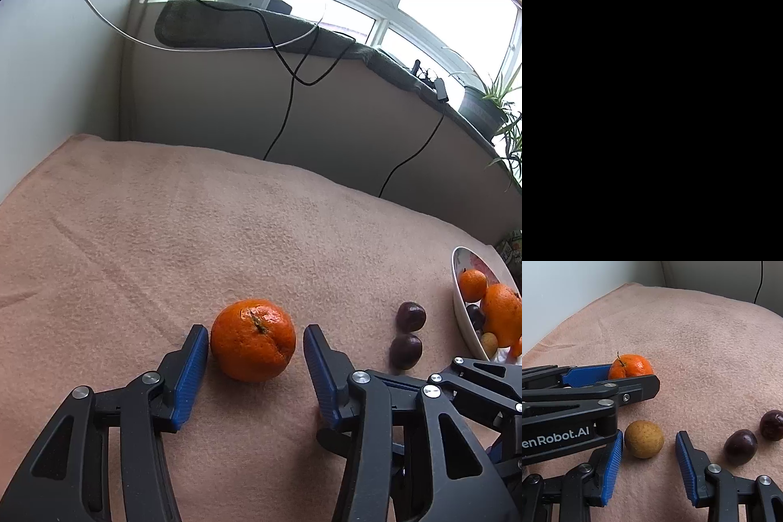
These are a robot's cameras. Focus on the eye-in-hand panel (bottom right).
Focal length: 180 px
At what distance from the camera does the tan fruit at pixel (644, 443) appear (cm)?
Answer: Around 10.9 centimetres
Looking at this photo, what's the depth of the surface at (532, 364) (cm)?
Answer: Around 23.5 centimetres
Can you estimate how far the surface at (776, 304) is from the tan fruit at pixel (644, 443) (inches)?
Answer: Around 15.1 inches
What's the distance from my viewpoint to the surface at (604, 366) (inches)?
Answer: Around 6.3 inches
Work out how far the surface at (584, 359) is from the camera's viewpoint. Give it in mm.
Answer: Around 209 millimetres
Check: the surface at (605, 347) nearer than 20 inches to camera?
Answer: Yes
